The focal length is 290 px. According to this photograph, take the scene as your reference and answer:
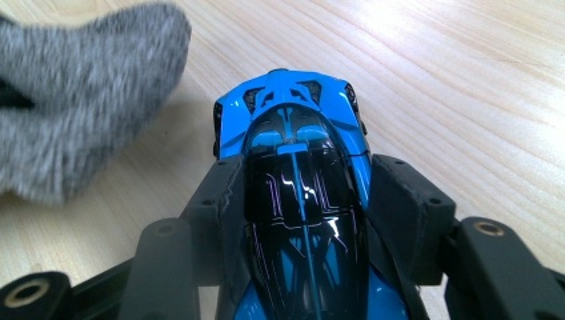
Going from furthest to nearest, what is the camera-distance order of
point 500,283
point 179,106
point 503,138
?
point 179,106 → point 503,138 → point 500,283

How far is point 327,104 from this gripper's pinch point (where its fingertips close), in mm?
31

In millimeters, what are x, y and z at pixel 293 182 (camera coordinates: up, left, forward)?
(-6, -3, 83)

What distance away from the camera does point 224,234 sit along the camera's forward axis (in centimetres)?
7.0

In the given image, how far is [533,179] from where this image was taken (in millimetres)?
130

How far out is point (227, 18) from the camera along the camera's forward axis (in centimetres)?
20.7

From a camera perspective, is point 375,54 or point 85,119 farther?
point 375,54

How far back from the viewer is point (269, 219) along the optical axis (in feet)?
0.263

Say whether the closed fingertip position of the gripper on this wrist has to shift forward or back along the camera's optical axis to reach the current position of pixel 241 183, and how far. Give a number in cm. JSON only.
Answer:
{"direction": "back", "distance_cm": 2.6}

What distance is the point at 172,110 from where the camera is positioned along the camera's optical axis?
16.9 centimetres

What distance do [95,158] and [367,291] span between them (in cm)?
9.3

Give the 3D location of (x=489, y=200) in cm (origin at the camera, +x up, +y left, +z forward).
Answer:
(-1.8, -9.2, 12.7)

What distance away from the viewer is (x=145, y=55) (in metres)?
0.110

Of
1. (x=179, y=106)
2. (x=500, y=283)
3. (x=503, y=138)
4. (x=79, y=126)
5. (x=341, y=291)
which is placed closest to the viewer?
(x=500, y=283)

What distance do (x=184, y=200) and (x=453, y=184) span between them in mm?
127

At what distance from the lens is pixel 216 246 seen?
0.224 ft

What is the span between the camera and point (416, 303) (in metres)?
0.073

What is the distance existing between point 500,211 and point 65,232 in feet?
0.654

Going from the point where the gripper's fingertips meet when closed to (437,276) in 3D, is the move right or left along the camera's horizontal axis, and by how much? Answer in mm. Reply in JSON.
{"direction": "right", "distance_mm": 30}

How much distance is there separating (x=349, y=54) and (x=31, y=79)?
0.156 meters

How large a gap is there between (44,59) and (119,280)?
9.4 centimetres

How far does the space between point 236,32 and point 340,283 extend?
17.8cm

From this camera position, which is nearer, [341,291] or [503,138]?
[341,291]

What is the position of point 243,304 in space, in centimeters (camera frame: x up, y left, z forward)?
(-3.8, 1.0, 7.5)

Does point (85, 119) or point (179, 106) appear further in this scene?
point (179, 106)

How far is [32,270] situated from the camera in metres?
0.131

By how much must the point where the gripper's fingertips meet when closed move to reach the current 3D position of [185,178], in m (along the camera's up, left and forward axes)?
(-0.003, 0.057, 0.034)
